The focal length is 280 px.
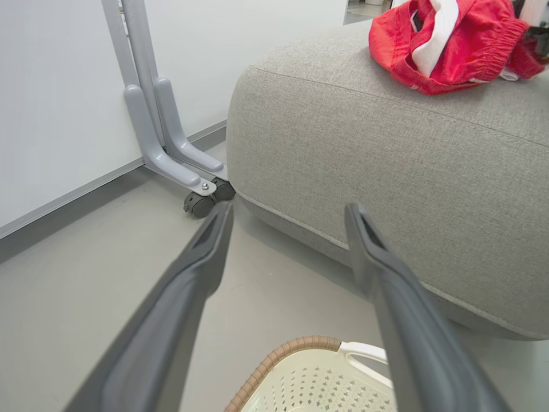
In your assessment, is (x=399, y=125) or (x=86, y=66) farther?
(x=86, y=66)

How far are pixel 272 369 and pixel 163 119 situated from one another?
0.566 metres

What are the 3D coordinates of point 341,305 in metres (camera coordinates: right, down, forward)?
(0.115, 0.168, 0.479)

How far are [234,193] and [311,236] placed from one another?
0.263 meters

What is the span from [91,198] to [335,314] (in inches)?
22.85

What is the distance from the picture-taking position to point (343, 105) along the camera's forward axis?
1.088ft

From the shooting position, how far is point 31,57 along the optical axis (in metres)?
0.409

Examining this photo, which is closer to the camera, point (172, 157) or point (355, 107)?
point (355, 107)

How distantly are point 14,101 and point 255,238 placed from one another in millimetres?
456

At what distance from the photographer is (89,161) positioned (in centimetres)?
55.0

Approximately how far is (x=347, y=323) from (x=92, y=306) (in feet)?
1.354

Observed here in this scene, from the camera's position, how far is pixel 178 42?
1.964 ft

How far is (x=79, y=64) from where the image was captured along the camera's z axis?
46.8 centimetres

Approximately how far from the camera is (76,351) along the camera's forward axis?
0.405 metres

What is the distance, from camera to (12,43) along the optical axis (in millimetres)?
384

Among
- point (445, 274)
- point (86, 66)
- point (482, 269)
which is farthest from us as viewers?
point (86, 66)

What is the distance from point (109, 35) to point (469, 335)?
79.2 centimetres

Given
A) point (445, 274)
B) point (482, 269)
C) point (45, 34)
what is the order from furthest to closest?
point (45, 34) → point (445, 274) → point (482, 269)

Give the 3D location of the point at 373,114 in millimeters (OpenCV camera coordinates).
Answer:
(115, -105, 316)

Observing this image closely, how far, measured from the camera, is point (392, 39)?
1.035ft

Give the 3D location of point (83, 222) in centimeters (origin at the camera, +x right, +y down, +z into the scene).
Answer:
(-39.8, 3.5, 58.8)

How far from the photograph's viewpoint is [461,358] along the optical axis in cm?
5.7
